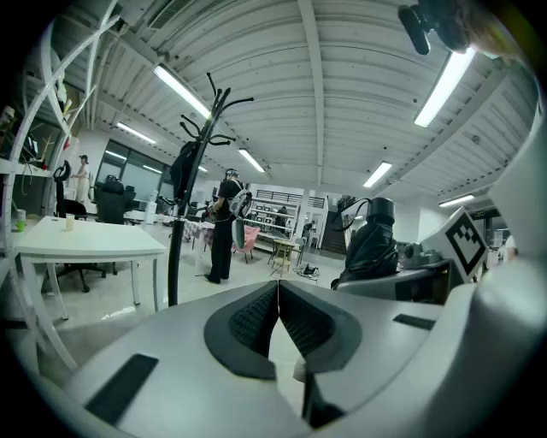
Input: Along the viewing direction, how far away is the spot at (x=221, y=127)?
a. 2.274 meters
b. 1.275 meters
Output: a
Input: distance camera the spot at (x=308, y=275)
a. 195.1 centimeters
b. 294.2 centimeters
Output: b
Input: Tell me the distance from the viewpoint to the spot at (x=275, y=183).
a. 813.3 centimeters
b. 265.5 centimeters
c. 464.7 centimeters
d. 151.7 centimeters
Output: c
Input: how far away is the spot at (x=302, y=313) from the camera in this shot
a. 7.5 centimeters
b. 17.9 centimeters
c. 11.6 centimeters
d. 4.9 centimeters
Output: a
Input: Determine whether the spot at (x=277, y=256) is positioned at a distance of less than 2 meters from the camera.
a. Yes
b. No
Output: b
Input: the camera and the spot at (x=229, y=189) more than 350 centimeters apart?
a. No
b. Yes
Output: a
